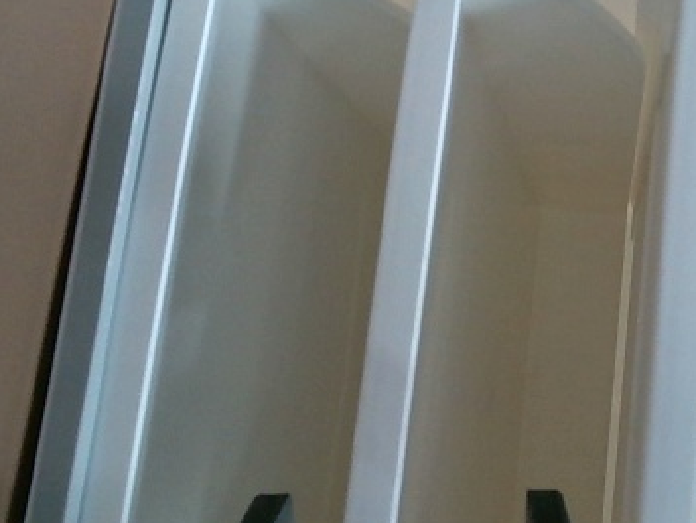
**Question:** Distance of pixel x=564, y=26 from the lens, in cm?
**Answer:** 22.5 cm

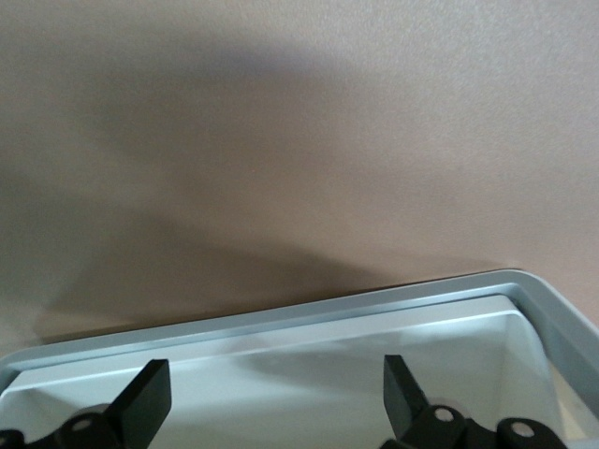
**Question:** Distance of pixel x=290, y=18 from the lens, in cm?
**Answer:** 12.6 cm

